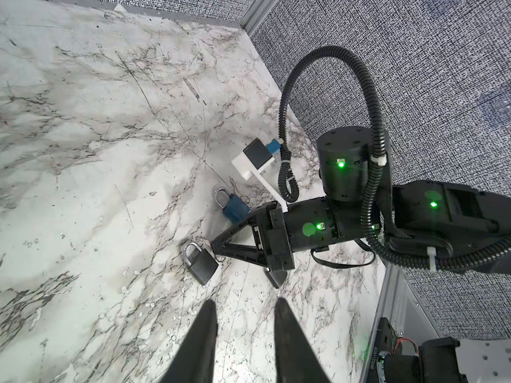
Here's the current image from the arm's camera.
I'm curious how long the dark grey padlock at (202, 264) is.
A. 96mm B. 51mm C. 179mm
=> B
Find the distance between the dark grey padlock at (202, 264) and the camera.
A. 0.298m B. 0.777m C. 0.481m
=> A
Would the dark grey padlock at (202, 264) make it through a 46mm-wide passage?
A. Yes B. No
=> A
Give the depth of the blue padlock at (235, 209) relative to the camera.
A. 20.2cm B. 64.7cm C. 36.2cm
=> C
